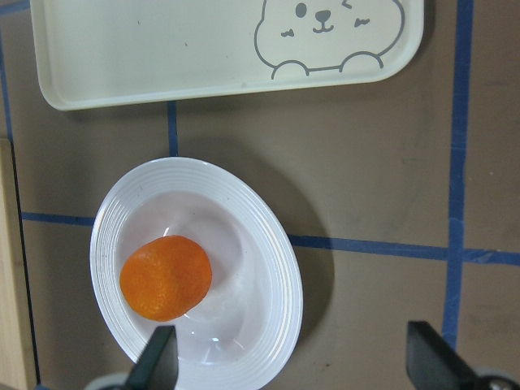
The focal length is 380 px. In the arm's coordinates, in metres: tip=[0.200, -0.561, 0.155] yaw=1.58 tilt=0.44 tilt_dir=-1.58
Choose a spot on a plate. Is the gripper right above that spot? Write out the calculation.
Plate: pixel (237, 337)
Spot straight below the gripper: (360, 251)
Error right in the image ≈ -0.110 m
Error up in the image ≈ -0.088 m
Image right, in the arm's axes = (cos(yaw), sin(yaw)) = (cos(1.58), sin(1.58)) = (-0.009, 1.000)
Image up, in the arm's axes = (-sin(yaw), cos(yaw)) = (-1.000, -0.009)
Move = error right · image right + error up · image up = -0.110 · (-0.009, 1.000) + (-0.088) · (-1.000, -0.009) = (0.089, -0.109) m
New position = tip + move = (0.200, -0.561) + (0.089, -0.109) = (0.289, -0.670) m
Distance to move = √(0.089² + (-0.109)²) = 0.141 m
Lined up (within 0.02 m)? 0.141 ≥ 0.02, so no
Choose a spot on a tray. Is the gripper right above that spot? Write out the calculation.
Tray: pixel (107, 52)
Spot straight below the gripper: (360, 251)
Error right in the image ≈ -0.241 m
Error up in the image ≈ 0.184 m
Image right, in the arm's axes = (cos(yaw), sin(yaw)) = (cos(1.58), sin(1.58)) = (-0.009, 1.000)
Image up, in the arm's axes = (-sin(yaw), cos(yaw)) = (-1.000, -0.009)
Move = error right · image right + error up · image up = -0.241 · (-0.009, 1.000) + 0.184 · (-1.000, -0.009) = (-0.182, -0.243) m
New position = tip + move = (0.200, -0.561) + (-0.182, -0.243) = (0.018, -0.804) m
Distance to move = √((-0.182)² + (-0.243)²) = 0.304 m
Lined up (within 0.02 m)? 0.304 ≥ 0.02, so no
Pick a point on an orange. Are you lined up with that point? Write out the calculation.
Orange: pixel (165, 278)
Spot straight below the gripper: (360, 251)
Error right in the image ≈ -0.143 m
Error up in the image ≈ -0.019 m
Image right, in the arm's axes = (cos(yaw), sin(yaw)) = (cos(1.58), sin(1.58)) = (-0.009, 1.000)
Image up, in the arm's axes = (-sin(yaw), cos(yaw)) = (-1.000, -0.009)
Move = error right · image right + error up · image up = -0.143 · (-0.009, 1.000) + (-0.019) · (-1.000, -0.009) = (0.020, -0.143) m
New position = tip + move = (0.200, -0.561) + (0.020, -0.143) = (0.220, -0.704) m
Distance to move = √(0.020² + (-0.143)²) = 0.144 m
Lined up (within 0.02 m)? 0.144 ≥ 0.02, so no
